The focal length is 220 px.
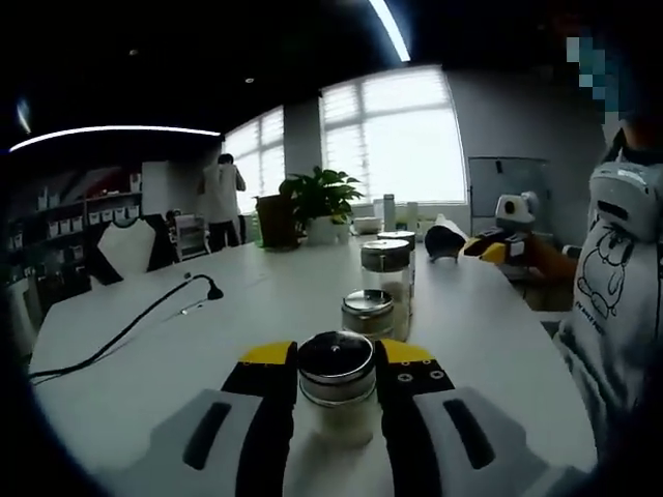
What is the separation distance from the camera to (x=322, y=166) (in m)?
2.757

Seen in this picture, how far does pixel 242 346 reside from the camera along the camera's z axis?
0.252 meters

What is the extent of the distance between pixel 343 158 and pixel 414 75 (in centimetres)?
151.6

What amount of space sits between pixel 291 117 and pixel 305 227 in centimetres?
266.5

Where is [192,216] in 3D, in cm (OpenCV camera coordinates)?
(-201.9, -40.0, 251.0)

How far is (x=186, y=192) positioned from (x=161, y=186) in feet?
2.411

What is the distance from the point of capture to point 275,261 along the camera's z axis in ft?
2.461

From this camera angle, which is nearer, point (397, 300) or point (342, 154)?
point (397, 300)

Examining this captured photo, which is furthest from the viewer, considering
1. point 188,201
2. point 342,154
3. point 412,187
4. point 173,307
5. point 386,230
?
point 188,201

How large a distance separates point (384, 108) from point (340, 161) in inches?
36.18

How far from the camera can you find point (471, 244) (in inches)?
12.01

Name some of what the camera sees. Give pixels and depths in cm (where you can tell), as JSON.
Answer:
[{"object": "white table", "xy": [207, 352], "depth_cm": 22.8}, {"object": "potted plant", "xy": [316, 197], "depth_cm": 97.5}, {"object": "short glass seasoning bottle", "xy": [336, 385]}, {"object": "black cable", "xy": [124, 331]}]

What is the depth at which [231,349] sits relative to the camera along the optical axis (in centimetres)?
24.2

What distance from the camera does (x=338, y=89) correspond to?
2472 millimetres

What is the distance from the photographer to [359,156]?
255.9cm

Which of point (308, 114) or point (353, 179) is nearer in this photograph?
point (353, 179)

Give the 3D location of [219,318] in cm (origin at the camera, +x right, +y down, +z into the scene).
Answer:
(-21.0, 12.8, 32.9)

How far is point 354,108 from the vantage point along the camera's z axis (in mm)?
2440
